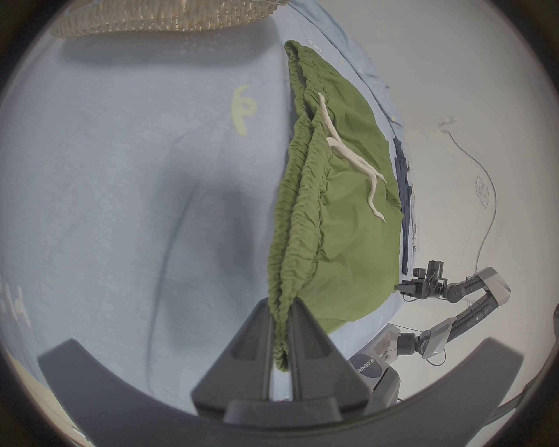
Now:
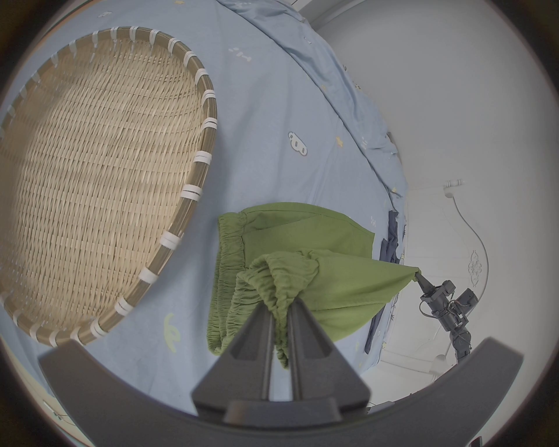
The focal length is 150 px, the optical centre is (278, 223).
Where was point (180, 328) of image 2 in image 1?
[253, 105]
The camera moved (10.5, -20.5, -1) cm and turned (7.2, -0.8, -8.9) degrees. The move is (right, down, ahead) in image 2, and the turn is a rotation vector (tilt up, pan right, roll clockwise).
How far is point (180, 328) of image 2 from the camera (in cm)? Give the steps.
Match in image 1: (253, 105)
Lens distortion: too large to triangulate
Depth by eye ≈ 12.7 cm
